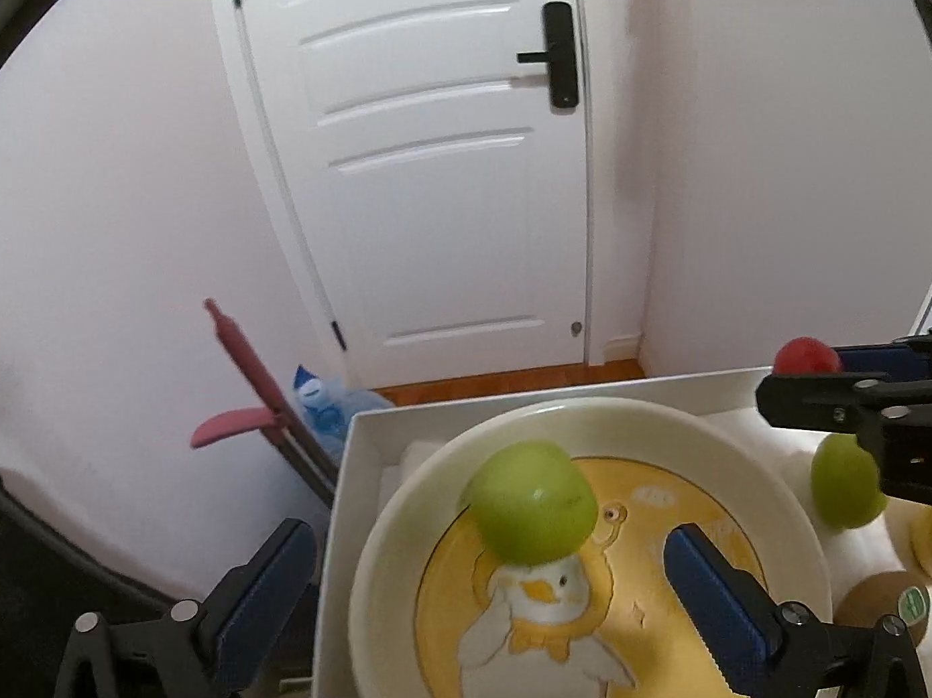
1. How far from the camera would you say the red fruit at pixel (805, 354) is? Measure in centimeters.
11.6 centimeters.
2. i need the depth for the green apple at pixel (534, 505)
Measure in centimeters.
14.9 centimeters.
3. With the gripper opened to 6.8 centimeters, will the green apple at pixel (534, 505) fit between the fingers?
Yes.
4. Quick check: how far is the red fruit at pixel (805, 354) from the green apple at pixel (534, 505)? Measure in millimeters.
117 millimeters.
